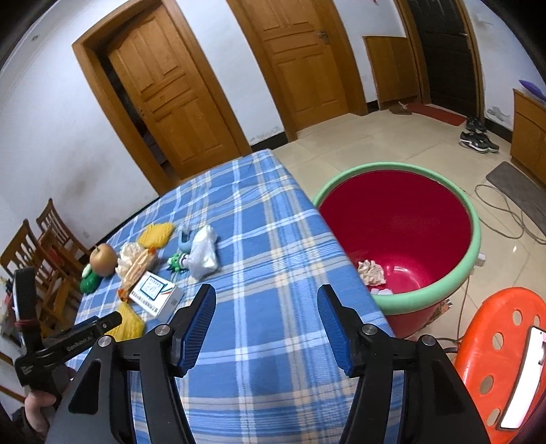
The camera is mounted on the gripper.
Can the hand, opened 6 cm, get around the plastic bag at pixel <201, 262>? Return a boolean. True
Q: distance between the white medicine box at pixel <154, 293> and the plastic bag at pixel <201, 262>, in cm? 7.9
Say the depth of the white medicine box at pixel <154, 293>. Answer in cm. 23.3
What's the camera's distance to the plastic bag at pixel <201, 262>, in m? 0.239
